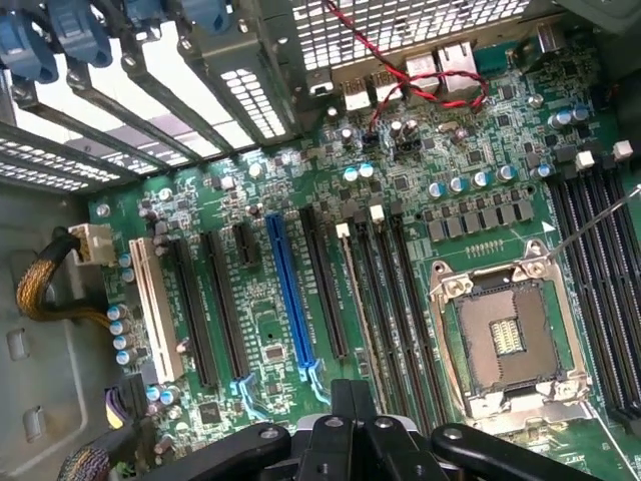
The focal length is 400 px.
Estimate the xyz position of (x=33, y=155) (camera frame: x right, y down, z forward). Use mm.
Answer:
(-131, -41, 178)

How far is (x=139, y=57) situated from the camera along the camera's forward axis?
13.4 centimetres

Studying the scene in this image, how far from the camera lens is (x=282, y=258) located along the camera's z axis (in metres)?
0.229

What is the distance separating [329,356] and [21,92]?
0.622ft

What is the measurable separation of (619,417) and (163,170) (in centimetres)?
29.5

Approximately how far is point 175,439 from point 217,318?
0.080 meters

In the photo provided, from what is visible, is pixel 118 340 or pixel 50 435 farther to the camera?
pixel 118 340

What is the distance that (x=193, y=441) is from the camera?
23.9 centimetres

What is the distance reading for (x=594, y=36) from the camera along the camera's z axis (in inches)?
8.89

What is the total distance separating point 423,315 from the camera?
0.741 feet

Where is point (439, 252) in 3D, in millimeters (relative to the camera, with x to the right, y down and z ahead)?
(70, 4, 231)

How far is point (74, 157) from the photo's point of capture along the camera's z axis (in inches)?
7.56

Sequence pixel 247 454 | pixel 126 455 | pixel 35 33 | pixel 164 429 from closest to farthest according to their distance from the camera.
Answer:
pixel 247 454
pixel 35 33
pixel 126 455
pixel 164 429

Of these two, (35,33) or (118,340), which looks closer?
(35,33)

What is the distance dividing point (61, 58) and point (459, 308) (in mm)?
217

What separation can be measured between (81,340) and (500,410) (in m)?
0.241

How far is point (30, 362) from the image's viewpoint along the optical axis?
0.621ft

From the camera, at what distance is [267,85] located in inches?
6.47

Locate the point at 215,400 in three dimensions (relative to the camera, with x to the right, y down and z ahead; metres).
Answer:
(-0.063, 0.095, 0.239)

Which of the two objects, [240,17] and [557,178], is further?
[557,178]

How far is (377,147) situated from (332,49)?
2.60 inches

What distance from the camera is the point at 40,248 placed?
0.699 ft

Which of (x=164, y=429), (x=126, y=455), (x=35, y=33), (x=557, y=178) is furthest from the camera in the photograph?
(x=164, y=429)
